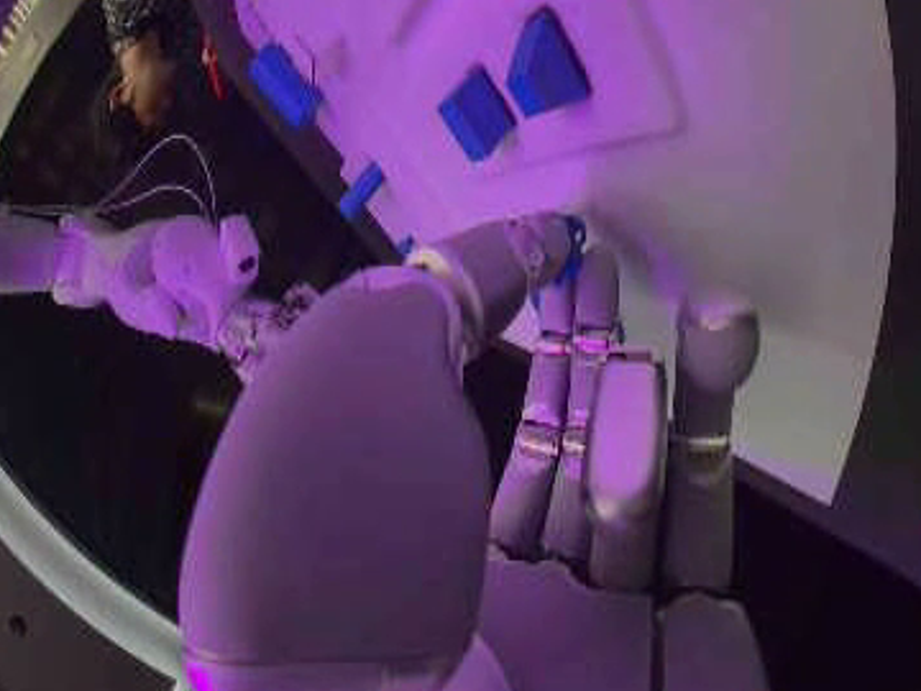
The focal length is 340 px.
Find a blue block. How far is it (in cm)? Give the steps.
Pixel: (546, 72)
Edges: (523, 34), (561, 106)
Span in pixels = √((561 - 523)² + (106 - 34)²) = 81 px
True span ≈ 1.9 cm
Distance = focal length · true span / span in pixels = 340 · 1.9 / 81 = 8.0 cm
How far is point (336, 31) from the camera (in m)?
0.15
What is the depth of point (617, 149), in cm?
9.5
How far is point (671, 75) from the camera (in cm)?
6.6
